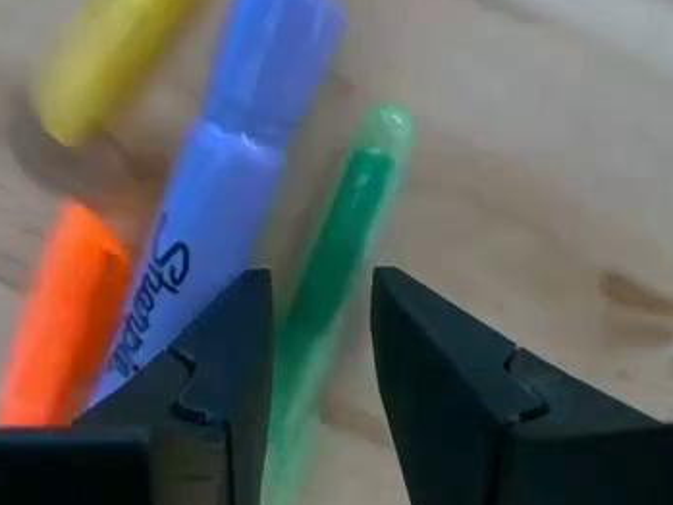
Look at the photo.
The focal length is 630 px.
Pulling the yellow marker at 91,76 toward the side edge of the photo it's farthest from: right or left?
A: right
B: left
A
Suppose the yellow marker at 91,76 is pushed on its right side, camera view. Does it slide toward the green marker at 309,328?
A: no
B: yes
A
